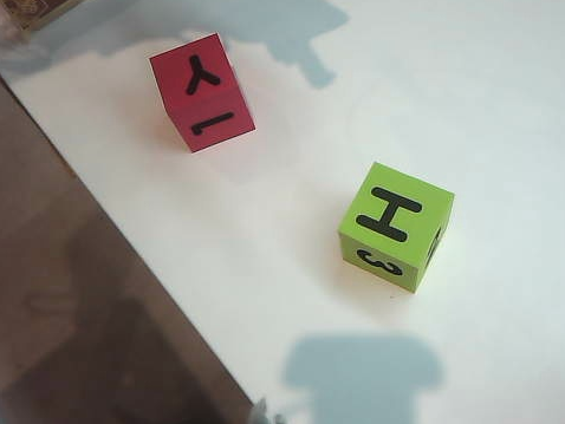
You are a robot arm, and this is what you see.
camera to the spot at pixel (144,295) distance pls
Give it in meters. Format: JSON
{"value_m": 1.193}
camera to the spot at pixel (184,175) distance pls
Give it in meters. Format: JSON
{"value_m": 0.397}
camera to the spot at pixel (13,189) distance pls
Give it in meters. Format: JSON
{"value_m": 1.383}
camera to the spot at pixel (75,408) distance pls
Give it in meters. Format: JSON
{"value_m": 1.117}
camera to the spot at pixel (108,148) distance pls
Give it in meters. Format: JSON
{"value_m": 0.419}
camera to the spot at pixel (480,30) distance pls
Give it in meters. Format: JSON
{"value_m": 0.408}
